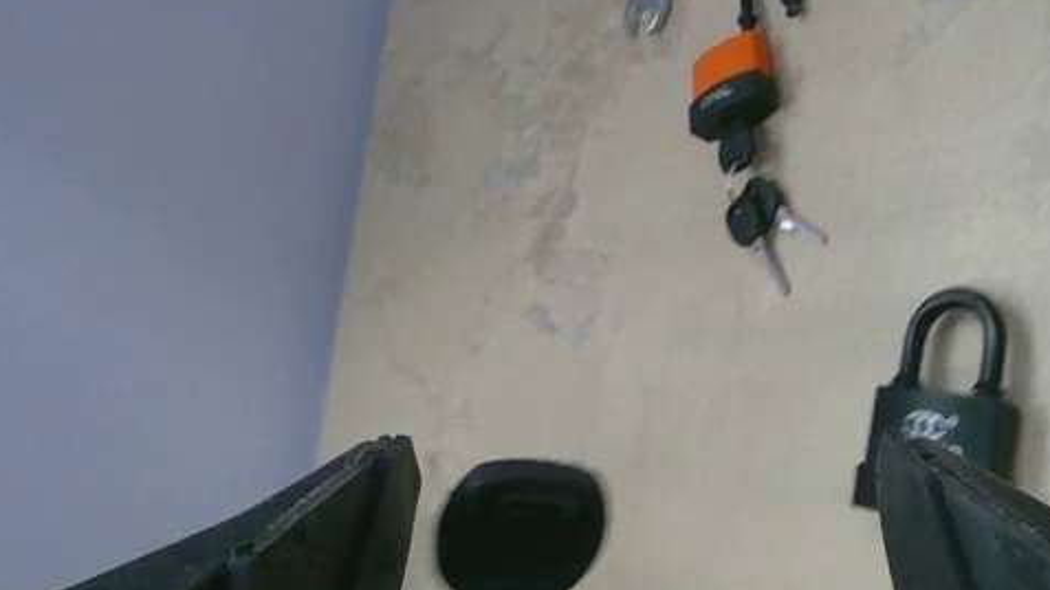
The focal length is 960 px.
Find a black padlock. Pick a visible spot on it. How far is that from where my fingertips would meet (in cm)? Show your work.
Where the fingertips would meet: pixel (648, 440), depth ≈ 14.8 cm
Black padlock: pixel (963, 421), depth ≈ 33.6 cm
Forward = object depth - fingertip depth = 33.6 - 14.8 = 18.8 cm
Right of the fingertips ≈ 10.8 cm
Down from the fingertips ≈ 2.7 cm
Straight-line distance = √(forward² + right² + down²) = √(18.8² + 10.8² + 2.7²) = 21.8 cm
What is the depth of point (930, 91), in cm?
40.3
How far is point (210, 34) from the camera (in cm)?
76.3
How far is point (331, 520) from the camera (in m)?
0.105
